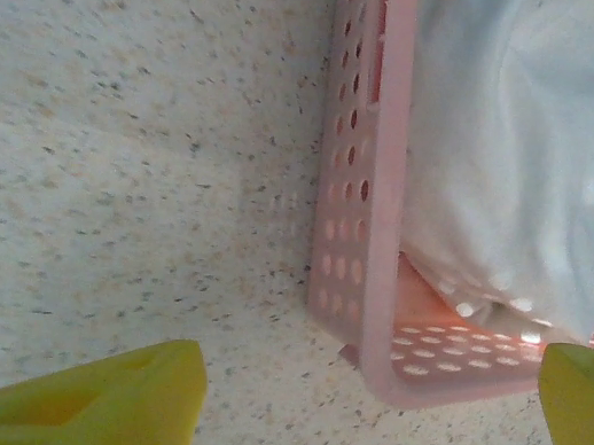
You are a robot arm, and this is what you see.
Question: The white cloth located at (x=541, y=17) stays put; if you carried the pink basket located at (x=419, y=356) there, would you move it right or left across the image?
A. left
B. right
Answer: B.

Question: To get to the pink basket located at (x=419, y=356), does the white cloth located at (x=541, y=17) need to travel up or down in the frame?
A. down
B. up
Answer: A.

